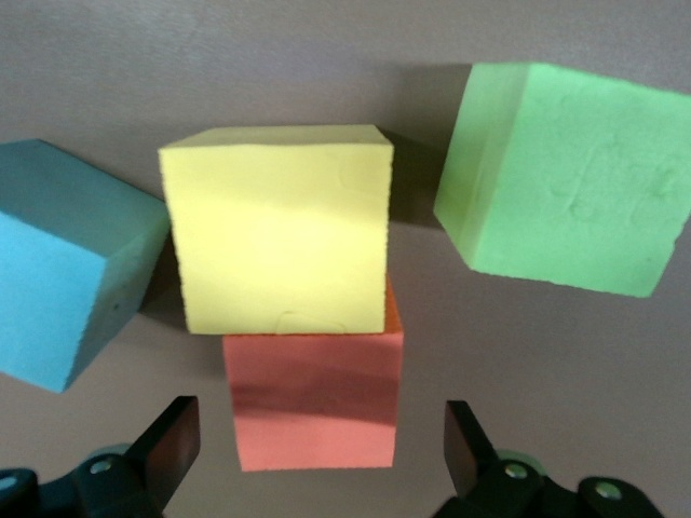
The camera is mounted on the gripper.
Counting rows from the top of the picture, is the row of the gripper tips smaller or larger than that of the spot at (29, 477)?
smaller

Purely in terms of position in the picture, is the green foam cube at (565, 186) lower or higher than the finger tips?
higher

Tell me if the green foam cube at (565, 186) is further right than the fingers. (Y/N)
Y

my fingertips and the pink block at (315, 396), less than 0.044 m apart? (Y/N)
Y

